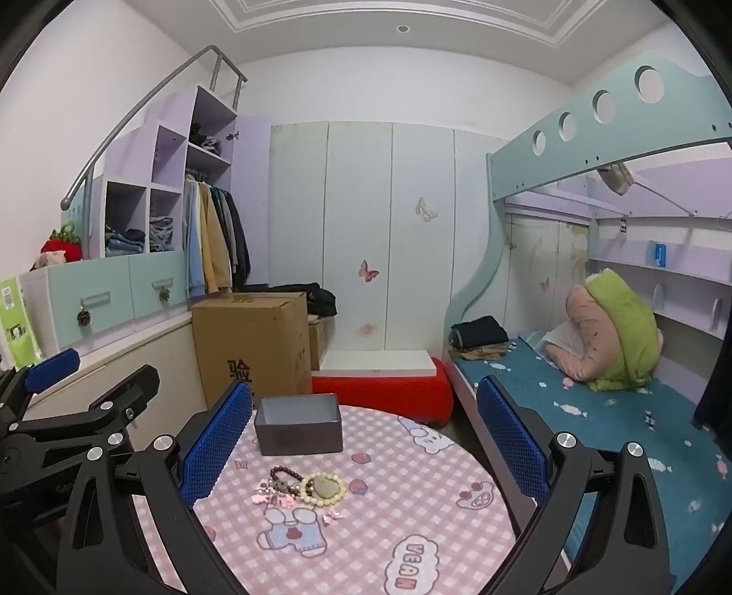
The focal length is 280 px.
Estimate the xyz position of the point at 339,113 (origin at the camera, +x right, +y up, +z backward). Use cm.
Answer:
(-13.8, 124.7, -153.7)

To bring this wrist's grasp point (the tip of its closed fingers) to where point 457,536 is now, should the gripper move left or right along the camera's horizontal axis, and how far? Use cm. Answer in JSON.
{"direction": "right", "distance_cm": 12.0}

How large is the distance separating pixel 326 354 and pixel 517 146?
1.645m

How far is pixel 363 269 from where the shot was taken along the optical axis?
1730 mm

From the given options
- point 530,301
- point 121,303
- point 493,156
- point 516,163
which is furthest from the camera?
point 530,301

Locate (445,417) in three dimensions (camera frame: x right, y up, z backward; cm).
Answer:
(49.6, -65.8, -151.3)

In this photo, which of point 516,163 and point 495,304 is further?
point 495,304

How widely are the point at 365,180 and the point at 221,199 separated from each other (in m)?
0.864

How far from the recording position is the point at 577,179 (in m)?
1.484

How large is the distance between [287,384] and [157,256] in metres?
0.774

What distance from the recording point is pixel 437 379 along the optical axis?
147.4 centimetres

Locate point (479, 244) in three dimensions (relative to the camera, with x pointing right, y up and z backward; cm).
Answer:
(75.0, 38.6, -166.1)

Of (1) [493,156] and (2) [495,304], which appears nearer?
(1) [493,156]

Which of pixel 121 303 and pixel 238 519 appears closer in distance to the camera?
pixel 238 519

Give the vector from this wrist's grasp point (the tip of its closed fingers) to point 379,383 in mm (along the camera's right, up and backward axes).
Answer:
(98, -384, -1343)

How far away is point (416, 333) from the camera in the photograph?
1.794 m

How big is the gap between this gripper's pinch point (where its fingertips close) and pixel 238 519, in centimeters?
33.6

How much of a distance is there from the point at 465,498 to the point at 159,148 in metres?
1.741

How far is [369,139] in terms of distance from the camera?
1.565 m

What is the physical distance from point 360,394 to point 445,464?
1122 millimetres

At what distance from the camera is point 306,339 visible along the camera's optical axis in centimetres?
131.3

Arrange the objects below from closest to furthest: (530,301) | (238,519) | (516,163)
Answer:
(238,519) < (516,163) < (530,301)

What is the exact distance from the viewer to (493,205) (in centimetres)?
157.9

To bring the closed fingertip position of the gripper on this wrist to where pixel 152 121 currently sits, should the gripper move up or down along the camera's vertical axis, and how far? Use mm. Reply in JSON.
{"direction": "up", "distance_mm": 835}

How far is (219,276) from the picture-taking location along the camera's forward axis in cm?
126.6

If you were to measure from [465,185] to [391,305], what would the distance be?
0.904 m

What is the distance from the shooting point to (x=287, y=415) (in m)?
0.505
